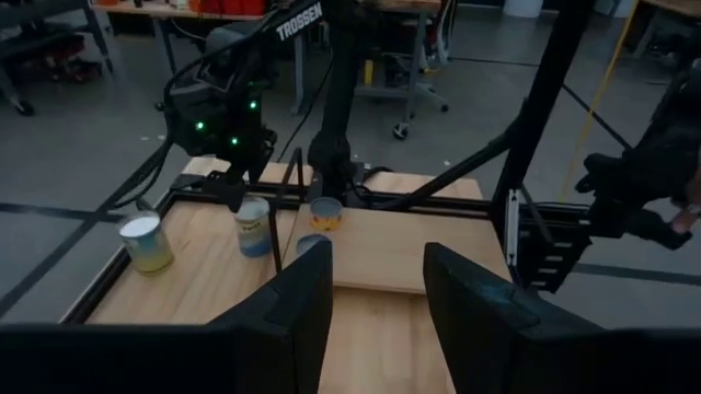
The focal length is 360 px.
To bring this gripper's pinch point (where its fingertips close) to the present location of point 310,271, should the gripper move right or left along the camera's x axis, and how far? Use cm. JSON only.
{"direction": "left", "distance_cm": 2.0}

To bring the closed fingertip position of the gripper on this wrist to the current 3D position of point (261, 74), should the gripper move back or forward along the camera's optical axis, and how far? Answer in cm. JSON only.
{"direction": "forward", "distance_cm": 36.5}

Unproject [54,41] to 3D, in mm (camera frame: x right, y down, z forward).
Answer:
(-2770, -1480, 3258)

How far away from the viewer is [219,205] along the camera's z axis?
0.809m

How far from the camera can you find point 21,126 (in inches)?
107.75

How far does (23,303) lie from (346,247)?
1717 millimetres

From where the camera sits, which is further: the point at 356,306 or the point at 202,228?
the point at 202,228

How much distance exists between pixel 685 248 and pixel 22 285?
3479 millimetres

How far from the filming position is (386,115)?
314.8 centimetres

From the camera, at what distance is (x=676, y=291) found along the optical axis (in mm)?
1780

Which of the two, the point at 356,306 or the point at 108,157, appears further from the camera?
the point at 108,157

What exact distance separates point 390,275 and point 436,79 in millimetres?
3719

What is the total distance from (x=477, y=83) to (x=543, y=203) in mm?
3424

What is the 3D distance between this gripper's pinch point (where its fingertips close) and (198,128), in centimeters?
41.0

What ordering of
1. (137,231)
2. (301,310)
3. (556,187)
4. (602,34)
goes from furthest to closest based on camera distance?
(602,34) > (556,187) > (137,231) > (301,310)

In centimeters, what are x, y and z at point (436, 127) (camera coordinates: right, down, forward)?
(71.4, -62.2, 302.5)

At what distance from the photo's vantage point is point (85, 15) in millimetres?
3395

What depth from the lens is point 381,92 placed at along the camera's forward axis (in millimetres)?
3069

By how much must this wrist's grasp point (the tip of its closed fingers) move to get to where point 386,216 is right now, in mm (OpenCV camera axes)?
(59, 14, 630)

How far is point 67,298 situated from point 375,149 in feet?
6.572

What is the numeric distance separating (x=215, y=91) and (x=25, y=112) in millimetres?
3542

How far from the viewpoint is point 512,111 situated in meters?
3.365

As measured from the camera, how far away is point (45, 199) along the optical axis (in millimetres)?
2090

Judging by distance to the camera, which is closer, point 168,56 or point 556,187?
point 556,187

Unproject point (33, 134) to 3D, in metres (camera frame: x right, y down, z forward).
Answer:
(-2.422, -0.503, 2.661)

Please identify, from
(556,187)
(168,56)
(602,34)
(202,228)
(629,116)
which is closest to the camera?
(202,228)

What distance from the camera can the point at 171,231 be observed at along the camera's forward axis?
73.3 cm
